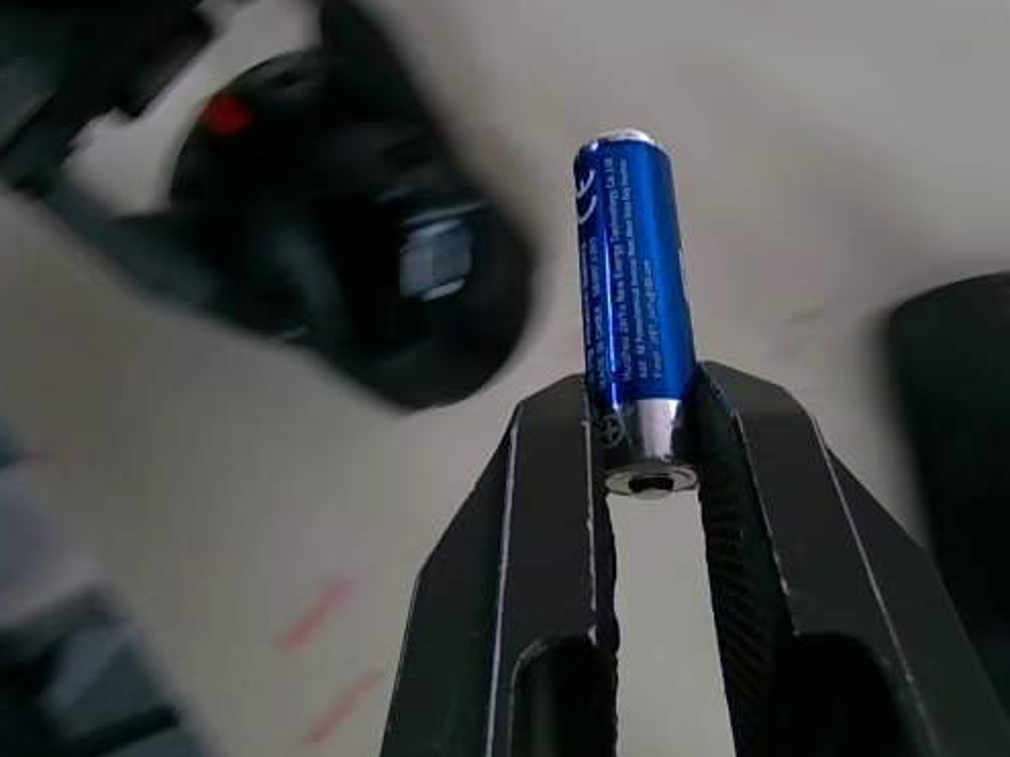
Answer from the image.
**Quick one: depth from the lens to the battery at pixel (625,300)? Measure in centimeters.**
Estimated at 10 centimeters.

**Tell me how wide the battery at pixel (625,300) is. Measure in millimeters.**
Roughly 14 millimeters.

